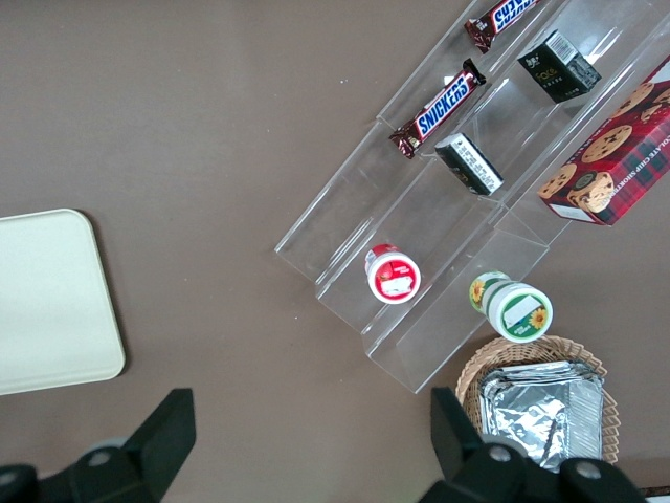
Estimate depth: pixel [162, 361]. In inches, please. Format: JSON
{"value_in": 25.1}
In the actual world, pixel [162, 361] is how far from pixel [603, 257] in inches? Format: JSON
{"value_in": 26.9}
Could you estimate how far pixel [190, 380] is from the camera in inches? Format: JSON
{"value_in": 25.3}
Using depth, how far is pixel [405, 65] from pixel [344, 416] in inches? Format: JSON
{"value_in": 20.9}
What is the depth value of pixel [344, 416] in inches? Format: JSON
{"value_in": 26.0}
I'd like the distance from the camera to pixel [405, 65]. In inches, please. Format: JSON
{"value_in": 22.5}
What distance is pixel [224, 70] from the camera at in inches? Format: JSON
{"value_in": 22.1}
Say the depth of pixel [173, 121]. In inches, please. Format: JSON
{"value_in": 22.6}
